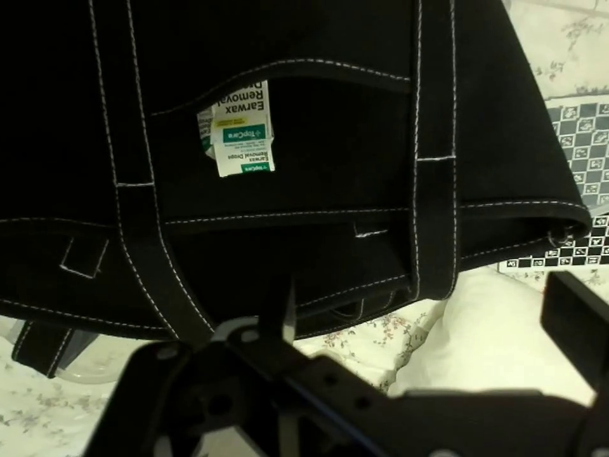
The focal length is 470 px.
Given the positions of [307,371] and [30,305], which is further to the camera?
[30,305]

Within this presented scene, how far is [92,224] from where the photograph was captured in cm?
31.9

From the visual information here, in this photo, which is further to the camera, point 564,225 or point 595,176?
point 595,176

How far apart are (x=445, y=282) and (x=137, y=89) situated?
0.266 m

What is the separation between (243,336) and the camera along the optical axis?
11.4 centimetres

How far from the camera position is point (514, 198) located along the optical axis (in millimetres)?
285

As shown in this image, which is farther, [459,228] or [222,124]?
[222,124]

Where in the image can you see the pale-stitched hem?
[305,60]

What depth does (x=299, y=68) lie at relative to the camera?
0.970 feet

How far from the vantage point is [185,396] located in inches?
4.13

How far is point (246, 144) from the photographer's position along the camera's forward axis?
356mm

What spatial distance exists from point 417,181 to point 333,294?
0.101 m

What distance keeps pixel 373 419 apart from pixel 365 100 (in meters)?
0.273

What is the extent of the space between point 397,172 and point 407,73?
0.210 ft

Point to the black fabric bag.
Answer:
(337,158)

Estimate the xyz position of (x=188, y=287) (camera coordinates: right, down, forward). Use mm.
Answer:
(-83, 42, 341)

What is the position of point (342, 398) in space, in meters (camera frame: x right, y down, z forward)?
(0.007, 0.031, 0.085)

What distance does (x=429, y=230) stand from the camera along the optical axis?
305 mm

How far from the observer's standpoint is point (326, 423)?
83 mm
